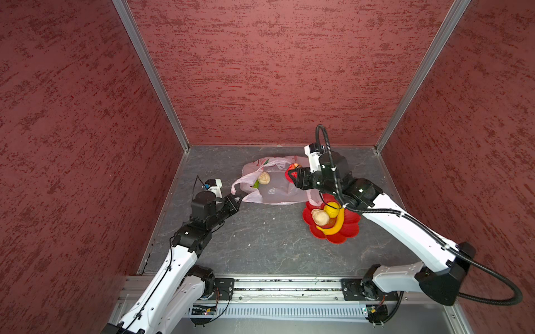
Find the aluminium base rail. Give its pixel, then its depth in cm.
(245, 289), 76.8 cm
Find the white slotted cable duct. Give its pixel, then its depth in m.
(358, 310), 0.723 m
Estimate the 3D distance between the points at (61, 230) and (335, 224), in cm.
92.1
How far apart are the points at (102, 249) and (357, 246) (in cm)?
94.9
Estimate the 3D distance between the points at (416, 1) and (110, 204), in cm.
128.8
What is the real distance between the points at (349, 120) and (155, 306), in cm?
111.1
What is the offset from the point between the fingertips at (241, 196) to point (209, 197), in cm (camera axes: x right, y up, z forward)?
-6.3, 2.6, -19.0
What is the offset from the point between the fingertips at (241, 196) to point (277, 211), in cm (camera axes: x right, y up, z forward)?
14.4, -10.0, 18.6
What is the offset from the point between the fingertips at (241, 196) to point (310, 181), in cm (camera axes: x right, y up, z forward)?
23.9, 7.0, -15.3
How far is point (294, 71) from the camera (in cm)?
90.1
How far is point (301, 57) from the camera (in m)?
0.86
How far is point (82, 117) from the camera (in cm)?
58.9
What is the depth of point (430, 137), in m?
0.87
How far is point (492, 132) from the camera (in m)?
0.62
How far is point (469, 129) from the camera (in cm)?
69.6
